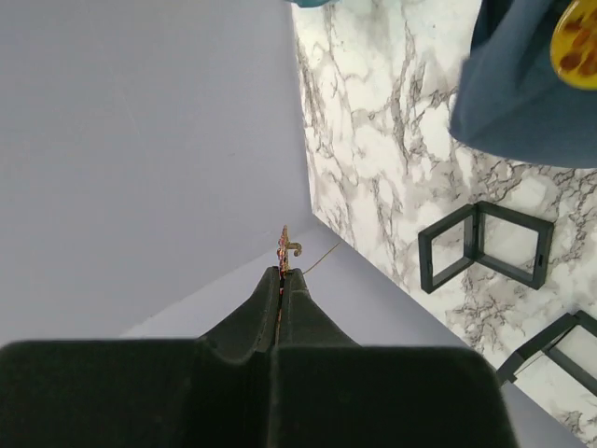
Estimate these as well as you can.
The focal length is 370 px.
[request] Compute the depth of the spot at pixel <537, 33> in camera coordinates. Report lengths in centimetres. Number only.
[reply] 18.2
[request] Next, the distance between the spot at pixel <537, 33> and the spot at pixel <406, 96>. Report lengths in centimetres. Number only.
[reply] 19.7
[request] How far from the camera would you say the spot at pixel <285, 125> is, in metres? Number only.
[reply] 0.577
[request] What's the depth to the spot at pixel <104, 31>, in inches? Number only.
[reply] 15.1
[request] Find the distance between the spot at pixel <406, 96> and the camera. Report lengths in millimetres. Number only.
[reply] 374
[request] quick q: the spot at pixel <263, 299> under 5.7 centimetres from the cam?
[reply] No
